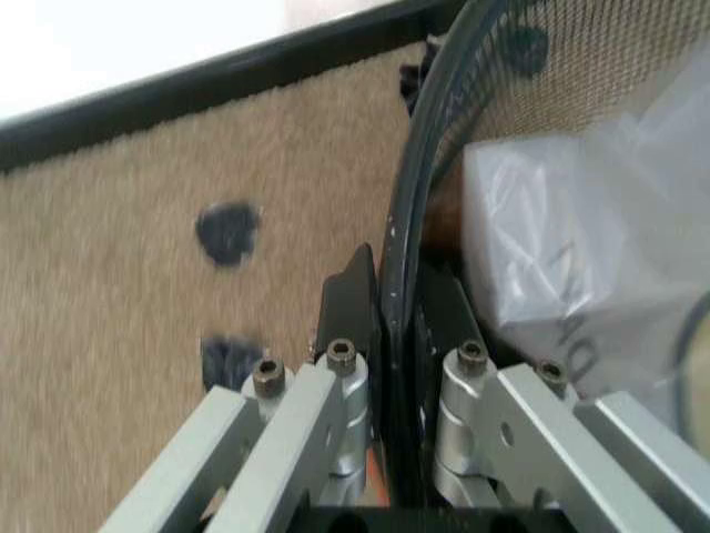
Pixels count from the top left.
Input: Where along the depth axis is the spot at pixel (261, 260), counting from the camera? No need to be exact.
Output: About 36 centimetres from the camera.
Input: What depth would a depth sensor at the camera report for the spot at pixel (282, 303)? No need to be exact.
Output: 36 centimetres, roughly.
Input: Where along the depth axis is the spot at pixel (273, 253), counting from the camera? No need to be exact.
Output: 37 centimetres.
Input: What's the distance from my viewpoint to the spot at pixel (29, 272)? No need to be exact.
Output: Estimated at 34 centimetres.
